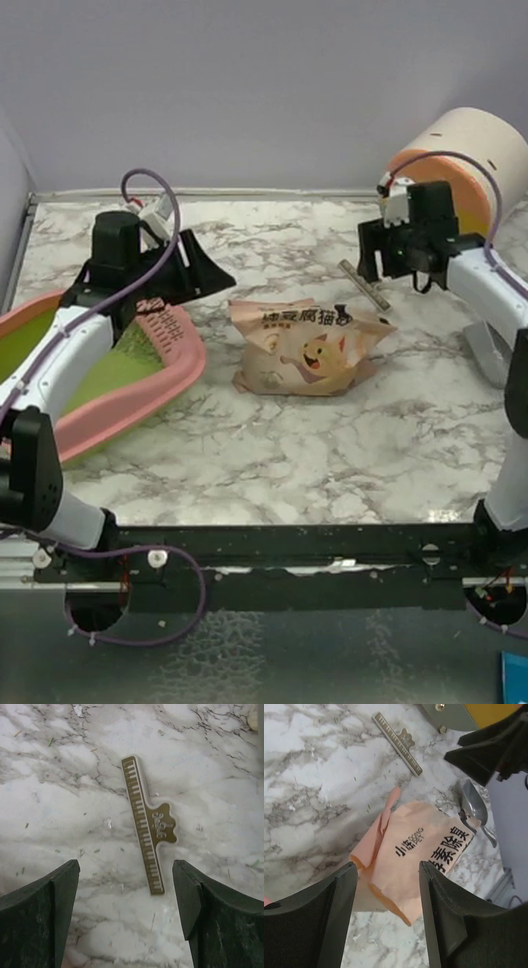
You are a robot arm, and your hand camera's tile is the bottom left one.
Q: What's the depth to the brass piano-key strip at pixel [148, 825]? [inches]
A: 8.6 in
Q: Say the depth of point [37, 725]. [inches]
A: 9.2 in
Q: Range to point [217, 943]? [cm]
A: 7.4 cm
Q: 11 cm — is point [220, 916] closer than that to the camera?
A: Yep
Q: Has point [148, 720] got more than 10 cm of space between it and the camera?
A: Yep
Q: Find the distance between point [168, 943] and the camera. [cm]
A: 24.2 cm
